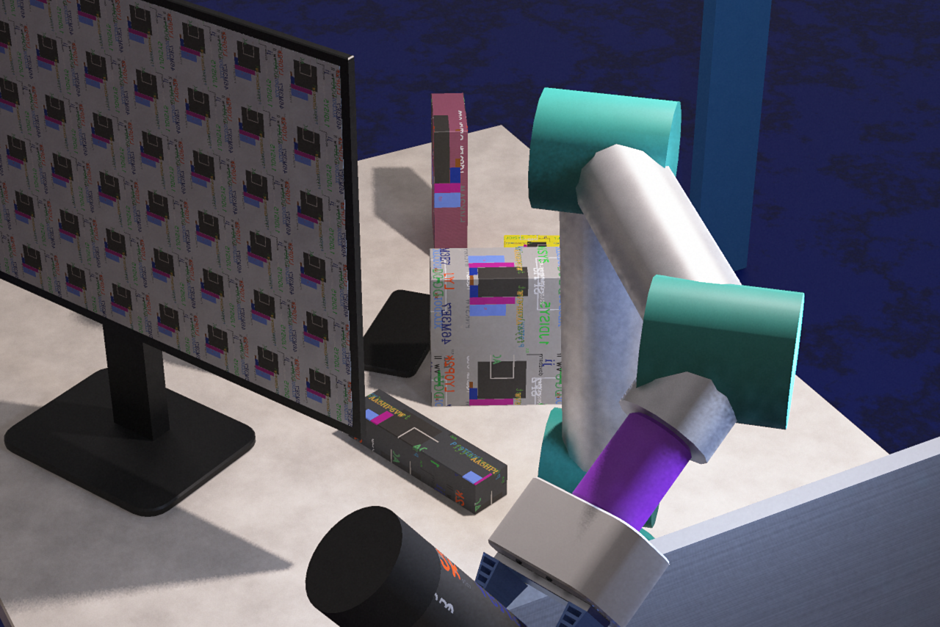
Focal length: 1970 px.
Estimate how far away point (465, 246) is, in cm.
231.3
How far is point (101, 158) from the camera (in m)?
1.830
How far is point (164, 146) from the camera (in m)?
1.768
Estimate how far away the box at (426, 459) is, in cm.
197.0
